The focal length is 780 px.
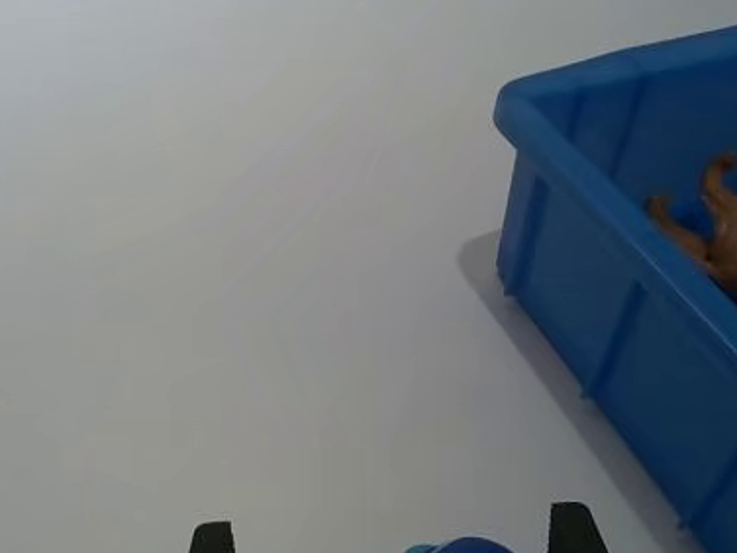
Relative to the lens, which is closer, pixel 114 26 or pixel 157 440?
pixel 157 440

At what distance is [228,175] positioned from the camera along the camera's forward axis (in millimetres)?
295

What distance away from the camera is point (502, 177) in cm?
30.8

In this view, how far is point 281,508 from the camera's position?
0.205m

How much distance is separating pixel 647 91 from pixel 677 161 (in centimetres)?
4.1

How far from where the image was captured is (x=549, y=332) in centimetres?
24.6

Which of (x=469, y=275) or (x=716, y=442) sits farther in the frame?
(x=469, y=275)

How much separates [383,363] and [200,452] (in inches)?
2.41

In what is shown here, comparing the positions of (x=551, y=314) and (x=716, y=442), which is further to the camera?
(x=551, y=314)

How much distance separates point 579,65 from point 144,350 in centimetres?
15.5

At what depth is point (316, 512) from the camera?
20.5 cm

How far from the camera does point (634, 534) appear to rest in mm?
206

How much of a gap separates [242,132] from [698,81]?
17.1cm

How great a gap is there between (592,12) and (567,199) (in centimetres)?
24.7

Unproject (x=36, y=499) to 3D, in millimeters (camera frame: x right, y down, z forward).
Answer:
(-88, 59, 201)

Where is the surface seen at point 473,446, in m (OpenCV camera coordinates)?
(0.030, 0.049, 0.222)

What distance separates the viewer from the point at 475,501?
211 mm

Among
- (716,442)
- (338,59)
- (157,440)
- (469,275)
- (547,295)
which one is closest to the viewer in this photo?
(716,442)

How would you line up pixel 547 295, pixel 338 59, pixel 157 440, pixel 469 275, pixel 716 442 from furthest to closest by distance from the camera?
1. pixel 338 59
2. pixel 469 275
3. pixel 547 295
4. pixel 157 440
5. pixel 716 442

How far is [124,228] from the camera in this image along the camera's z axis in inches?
10.68

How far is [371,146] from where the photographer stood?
0.315 metres

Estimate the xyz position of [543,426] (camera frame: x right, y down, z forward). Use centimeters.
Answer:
(5.1, 4.4, 22.8)

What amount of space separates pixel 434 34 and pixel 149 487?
0.858 ft
